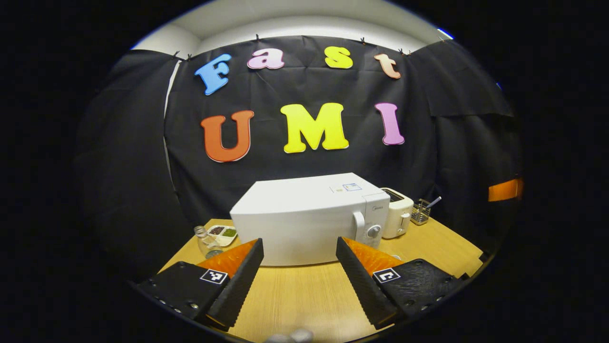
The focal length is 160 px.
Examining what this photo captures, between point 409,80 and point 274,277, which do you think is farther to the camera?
point 409,80

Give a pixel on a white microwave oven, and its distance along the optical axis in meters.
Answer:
[304, 219], 0.321 meters

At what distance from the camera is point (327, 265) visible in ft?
1.242

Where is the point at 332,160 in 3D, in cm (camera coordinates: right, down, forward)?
(15.8, -7.7, 79.6)

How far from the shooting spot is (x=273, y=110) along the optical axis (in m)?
0.720

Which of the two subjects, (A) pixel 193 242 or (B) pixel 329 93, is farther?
(B) pixel 329 93

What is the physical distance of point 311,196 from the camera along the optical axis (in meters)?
0.377

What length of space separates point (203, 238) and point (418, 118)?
1190mm

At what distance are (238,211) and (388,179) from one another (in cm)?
82.8

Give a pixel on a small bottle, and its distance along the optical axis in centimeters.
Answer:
(203,238), 27.0 centimeters

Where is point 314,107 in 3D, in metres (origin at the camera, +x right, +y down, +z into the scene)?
(0.059, -0.399, 0.739)

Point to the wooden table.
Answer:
(304, 295)

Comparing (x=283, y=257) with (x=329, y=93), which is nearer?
(x=283, y=257)

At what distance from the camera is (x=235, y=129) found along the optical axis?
2.321 ft

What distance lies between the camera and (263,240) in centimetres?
33.4

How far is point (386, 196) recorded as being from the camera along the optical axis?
1.097 ft

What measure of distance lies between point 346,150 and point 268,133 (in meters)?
0.427

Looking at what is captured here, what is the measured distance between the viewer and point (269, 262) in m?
0.366

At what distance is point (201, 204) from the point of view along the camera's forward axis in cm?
73.8

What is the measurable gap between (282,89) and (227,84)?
0.332 m
